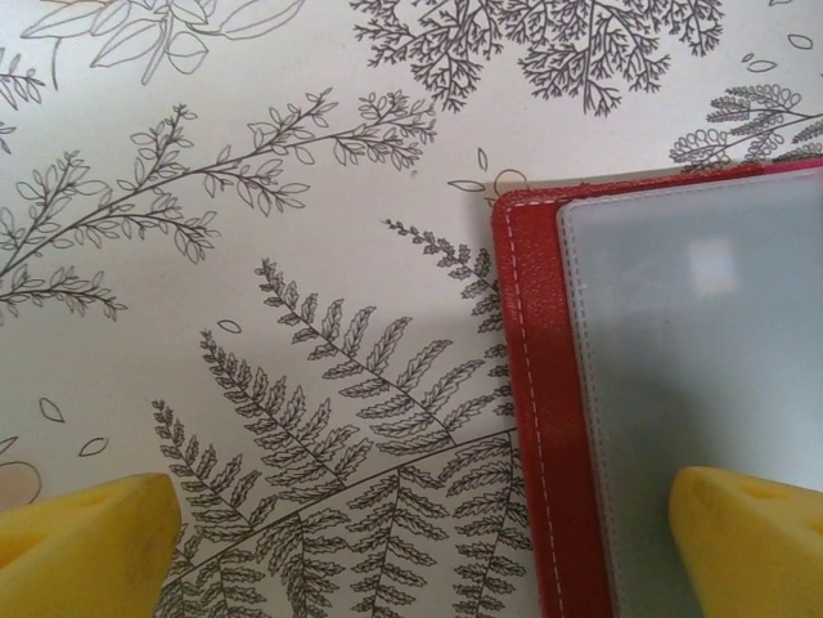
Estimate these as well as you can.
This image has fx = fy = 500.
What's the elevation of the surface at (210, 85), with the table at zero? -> Approximately 0.000m.
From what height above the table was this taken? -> Approximately 0.107m.
